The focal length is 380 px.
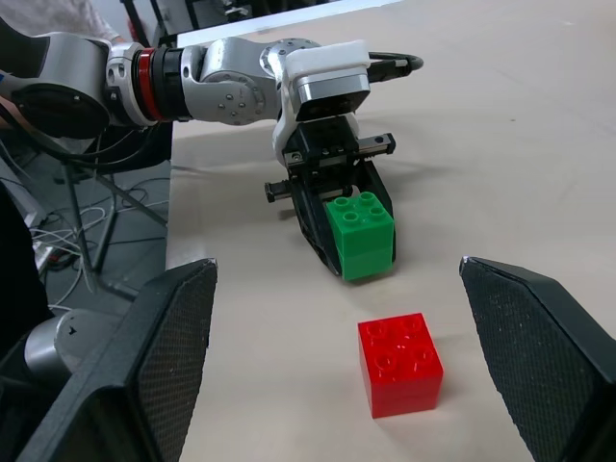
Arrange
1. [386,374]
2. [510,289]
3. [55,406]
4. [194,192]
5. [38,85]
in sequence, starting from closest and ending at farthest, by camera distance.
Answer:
[55,406], [510,289], [386,374], [38,85], [194,192]

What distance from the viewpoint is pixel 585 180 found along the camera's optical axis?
0.873ft

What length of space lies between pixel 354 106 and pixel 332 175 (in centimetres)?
4.7

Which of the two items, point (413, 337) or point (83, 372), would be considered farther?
point (413, 337)

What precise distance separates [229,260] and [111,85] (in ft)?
0.525

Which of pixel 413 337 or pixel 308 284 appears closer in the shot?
pixel 413 337

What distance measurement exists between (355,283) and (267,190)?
0.299ft

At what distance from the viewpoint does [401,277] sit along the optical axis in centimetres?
22.7

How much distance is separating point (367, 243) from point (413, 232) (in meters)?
0.064

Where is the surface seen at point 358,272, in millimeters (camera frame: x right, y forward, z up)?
(31, 216, -25)

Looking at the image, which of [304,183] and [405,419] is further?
[304,183]

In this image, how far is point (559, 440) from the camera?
0.064 m

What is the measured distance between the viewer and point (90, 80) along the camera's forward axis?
27.5 cm

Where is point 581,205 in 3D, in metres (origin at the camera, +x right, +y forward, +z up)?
(0.181, 0.248, 0.015)

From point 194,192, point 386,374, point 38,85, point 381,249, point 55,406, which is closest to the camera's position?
point 55,406

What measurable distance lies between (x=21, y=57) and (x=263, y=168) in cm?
18.7

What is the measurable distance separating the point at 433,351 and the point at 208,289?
0.099 m

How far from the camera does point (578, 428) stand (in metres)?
0.061

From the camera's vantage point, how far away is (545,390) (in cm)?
6.8

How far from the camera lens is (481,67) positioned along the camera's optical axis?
437 millimetres

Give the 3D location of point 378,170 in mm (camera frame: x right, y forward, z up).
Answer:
(60, 312, 47)

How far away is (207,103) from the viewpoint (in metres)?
0.286

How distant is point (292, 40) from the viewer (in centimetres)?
28.5
